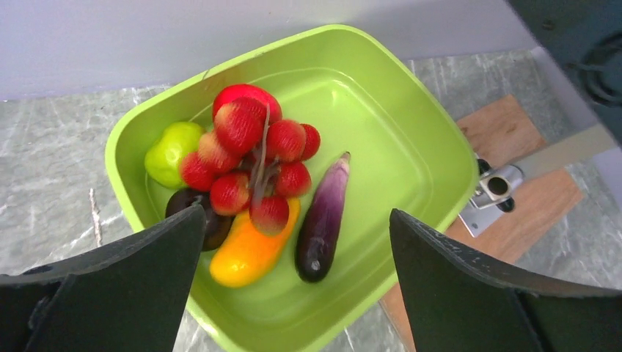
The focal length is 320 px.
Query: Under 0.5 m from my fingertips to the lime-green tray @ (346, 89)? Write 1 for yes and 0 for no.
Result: 1
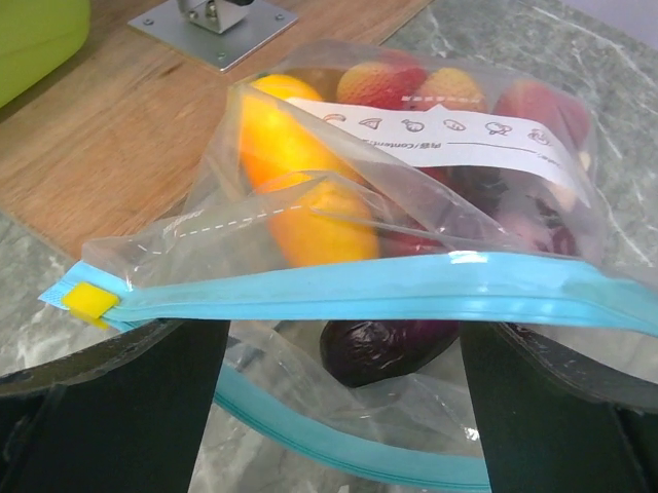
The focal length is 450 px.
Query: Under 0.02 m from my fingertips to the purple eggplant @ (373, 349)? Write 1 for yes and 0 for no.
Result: 0
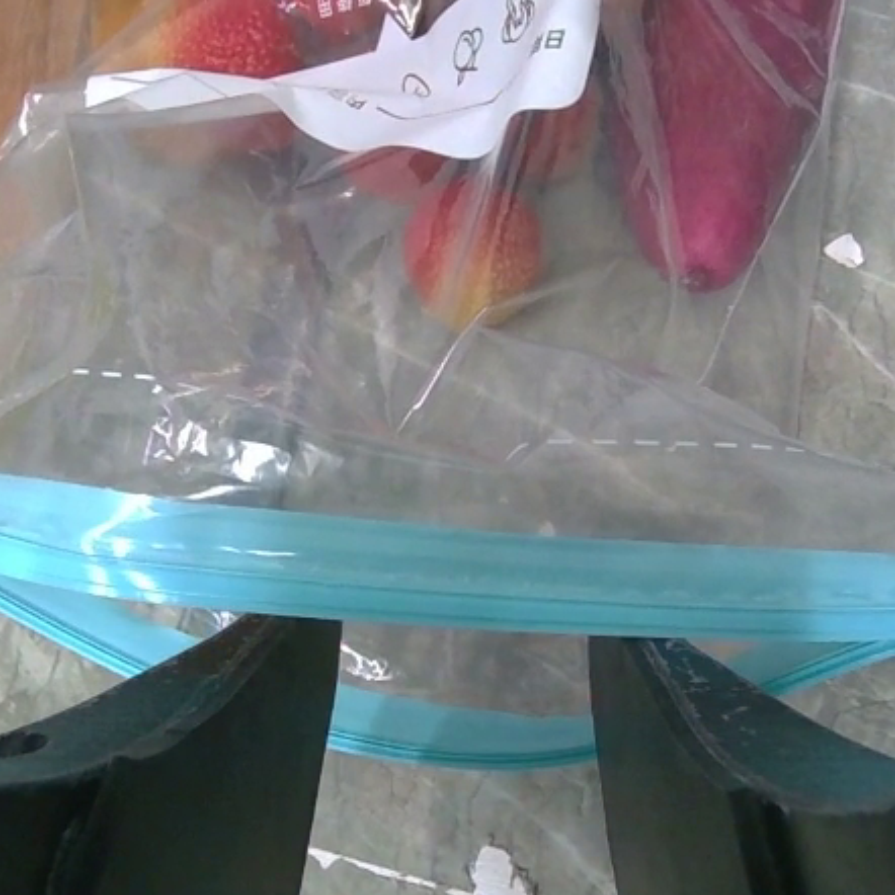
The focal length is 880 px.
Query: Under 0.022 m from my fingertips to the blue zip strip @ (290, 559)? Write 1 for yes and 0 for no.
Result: 0
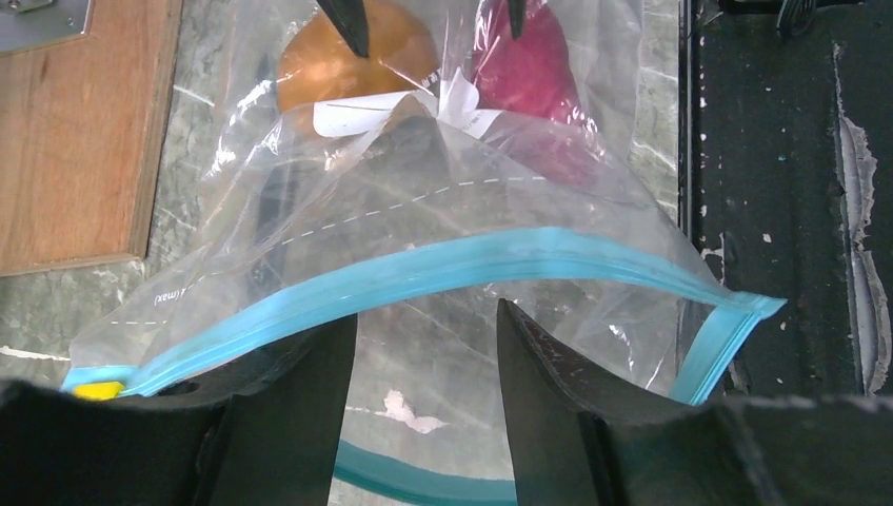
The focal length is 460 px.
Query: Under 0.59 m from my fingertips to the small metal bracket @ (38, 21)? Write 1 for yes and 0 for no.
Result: 1
